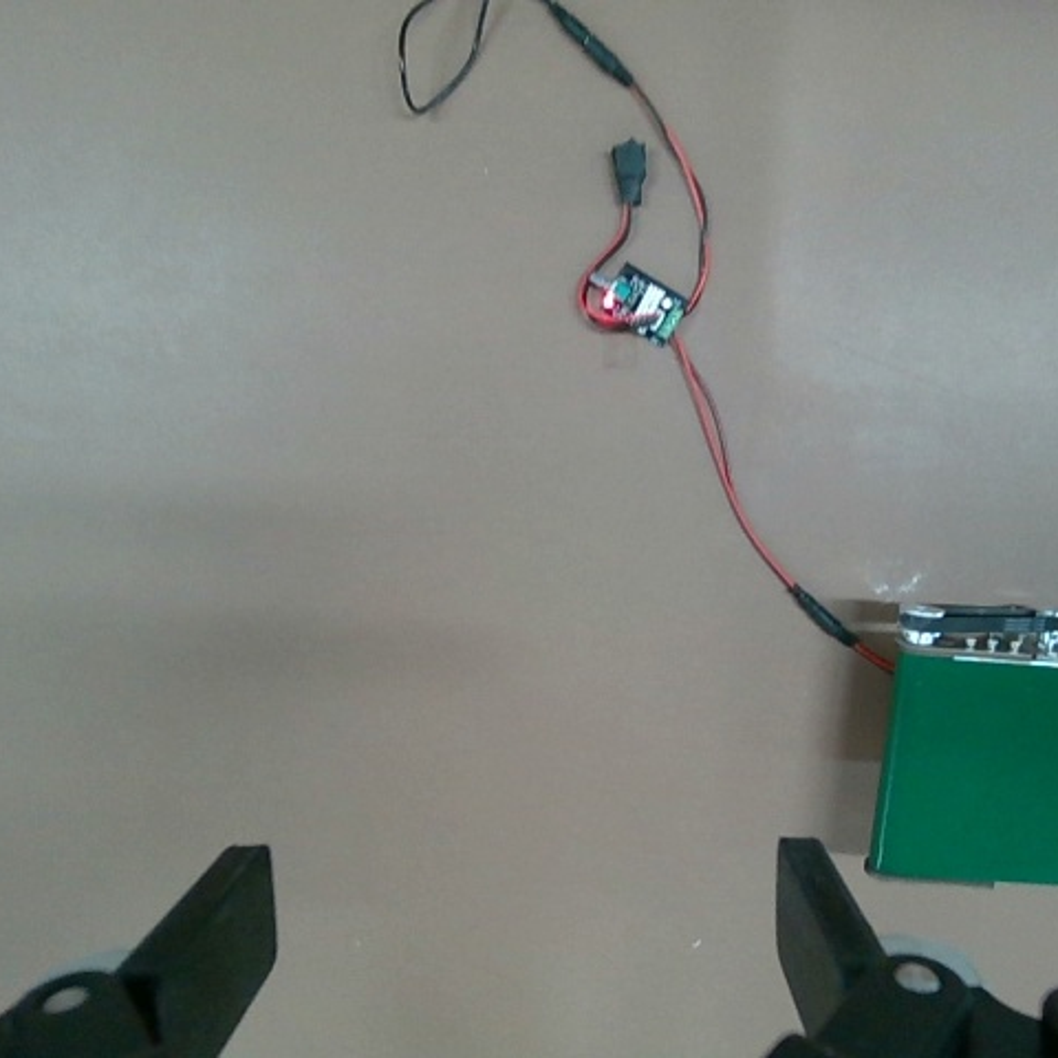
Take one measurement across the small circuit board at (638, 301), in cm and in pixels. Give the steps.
Real span ≈ 5.0 cm
Edge pixels: (611, 285), (677, 325)
Span in pixels = √((677 − 611)² + (325 − 285)²) = 77 px
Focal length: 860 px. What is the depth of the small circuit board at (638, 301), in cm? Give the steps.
Distance = focal length × real span / span in pixels = 860 × 5.0 / 77 = 55.8 cm
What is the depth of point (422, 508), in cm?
58.1
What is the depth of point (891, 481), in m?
0.58
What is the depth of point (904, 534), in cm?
58.8
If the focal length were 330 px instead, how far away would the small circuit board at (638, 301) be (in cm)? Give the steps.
Distance = focal length × real span / span in pixels = 330 × 5.0 / 77 = 21.4 cm
